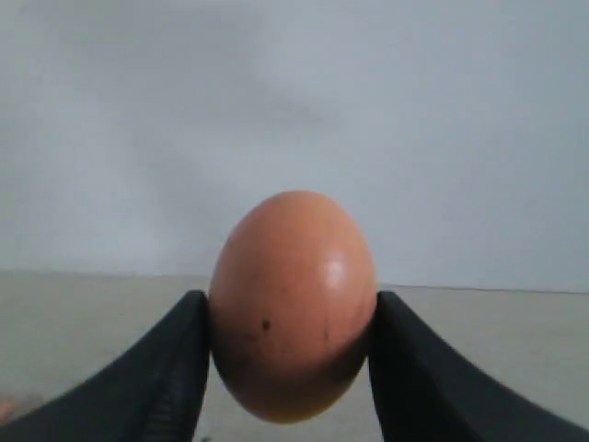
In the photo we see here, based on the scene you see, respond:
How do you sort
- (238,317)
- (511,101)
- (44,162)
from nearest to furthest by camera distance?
1. (238,317)
2. (511,101)
3. (44,162)

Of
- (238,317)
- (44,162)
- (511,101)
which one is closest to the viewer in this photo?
(238,317)

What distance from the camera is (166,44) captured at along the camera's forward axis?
395 mm

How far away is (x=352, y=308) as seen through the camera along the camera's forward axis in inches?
3.87

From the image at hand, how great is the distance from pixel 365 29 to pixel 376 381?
29.7 centimetres

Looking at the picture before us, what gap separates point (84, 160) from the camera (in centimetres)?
50.1

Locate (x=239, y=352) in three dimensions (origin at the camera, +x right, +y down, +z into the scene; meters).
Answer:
(-0.012, 0.032, 0.098)

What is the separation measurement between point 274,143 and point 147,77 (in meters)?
0.130

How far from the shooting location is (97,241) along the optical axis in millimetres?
569

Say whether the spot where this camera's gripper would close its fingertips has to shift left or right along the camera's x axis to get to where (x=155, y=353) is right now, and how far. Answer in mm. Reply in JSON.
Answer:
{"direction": "left", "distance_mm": 25}

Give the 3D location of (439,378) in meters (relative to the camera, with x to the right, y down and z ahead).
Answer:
(0.025, 0.030, 0.078)

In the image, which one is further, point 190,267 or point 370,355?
point 190,267

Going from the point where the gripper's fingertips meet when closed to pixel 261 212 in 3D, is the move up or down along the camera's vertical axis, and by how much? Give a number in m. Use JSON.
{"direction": "up", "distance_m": 0.029}

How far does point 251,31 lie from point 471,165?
0.701 ft

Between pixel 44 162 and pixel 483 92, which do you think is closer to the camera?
pixel 483 92

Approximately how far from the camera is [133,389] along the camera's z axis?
0.241 ft

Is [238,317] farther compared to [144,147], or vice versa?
[144,147]

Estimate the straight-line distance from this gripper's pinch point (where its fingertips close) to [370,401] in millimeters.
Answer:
299

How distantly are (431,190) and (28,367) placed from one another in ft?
1.574

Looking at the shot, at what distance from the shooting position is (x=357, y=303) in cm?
9.9

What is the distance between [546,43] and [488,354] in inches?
9.92

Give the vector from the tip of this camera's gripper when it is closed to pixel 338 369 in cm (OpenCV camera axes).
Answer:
(1.0, 0.4, -2.2)

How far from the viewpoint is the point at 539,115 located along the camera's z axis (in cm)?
35.0

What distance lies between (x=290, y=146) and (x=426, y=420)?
1.179 ft

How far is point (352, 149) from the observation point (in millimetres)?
409

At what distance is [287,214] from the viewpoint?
10.5 centimetres

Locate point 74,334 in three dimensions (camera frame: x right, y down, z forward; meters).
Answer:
(-0.263, 0.160, 0.550)
